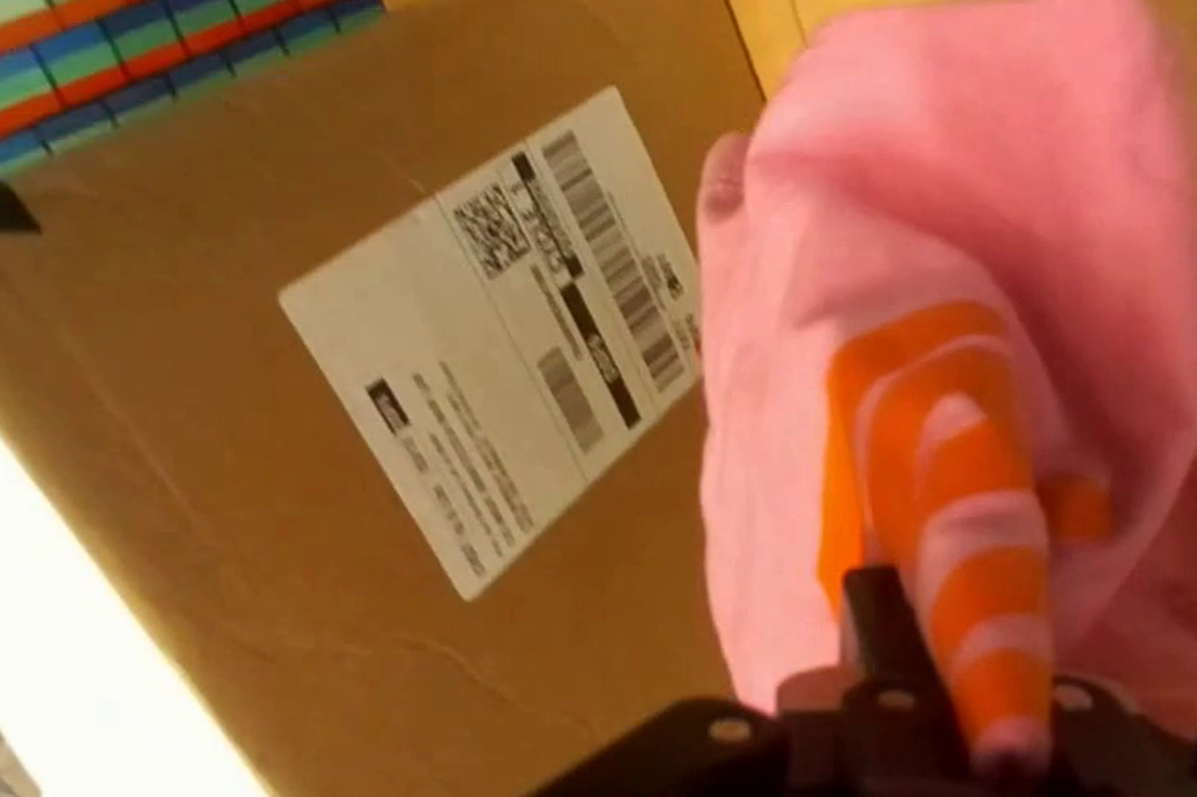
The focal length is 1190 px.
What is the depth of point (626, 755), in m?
0.12
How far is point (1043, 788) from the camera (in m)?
0.12
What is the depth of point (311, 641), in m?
0.31
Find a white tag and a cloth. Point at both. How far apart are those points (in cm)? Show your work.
White tag: pixel (501, 321), depth ≈ 36.1 cm
Cloth: pixel (1064, 402), depth ≈ 17.4 cm
Gap in the image plane ≈ 11.9 cm
Depth gap = 36.1 - 17.4 = 18.7 cm
Straight-line distance = √(gap in the image plane² + depth gap²) = √(11.9² + 18.7²) = 22.2 cm
